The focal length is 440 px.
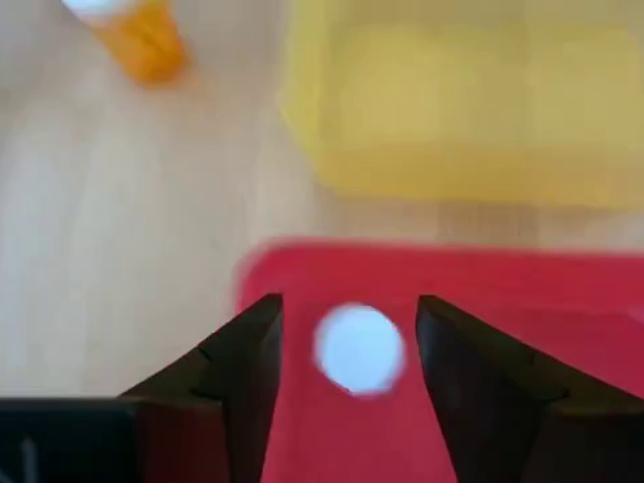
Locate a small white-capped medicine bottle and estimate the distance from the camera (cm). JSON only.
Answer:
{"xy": [361, 348], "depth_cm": 13.9}

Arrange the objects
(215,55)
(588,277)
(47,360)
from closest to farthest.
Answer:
(588,277) < (47,360) < (215,55)

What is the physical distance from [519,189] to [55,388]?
0.25 metres

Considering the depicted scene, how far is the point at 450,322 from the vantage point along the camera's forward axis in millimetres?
87

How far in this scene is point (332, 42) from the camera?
0.811 feet

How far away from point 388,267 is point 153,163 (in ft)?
0.49

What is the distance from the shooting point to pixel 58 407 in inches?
1.40

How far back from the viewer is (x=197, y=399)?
5.8 centimetres

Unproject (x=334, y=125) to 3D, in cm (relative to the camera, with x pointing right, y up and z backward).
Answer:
(0.7, 6.2, -23.2)

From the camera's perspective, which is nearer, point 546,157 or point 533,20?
point 546,157

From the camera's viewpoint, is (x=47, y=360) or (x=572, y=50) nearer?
(x=47, y=360)

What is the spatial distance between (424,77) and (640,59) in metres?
0.11

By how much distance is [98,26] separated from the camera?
199 millimetres

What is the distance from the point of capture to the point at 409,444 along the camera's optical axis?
0.611 ft

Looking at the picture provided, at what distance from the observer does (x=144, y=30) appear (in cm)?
21.1

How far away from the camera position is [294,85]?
23.1cm

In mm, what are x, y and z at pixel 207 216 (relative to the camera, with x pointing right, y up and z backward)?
(-60, 13, -225)

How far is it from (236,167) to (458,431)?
182mm
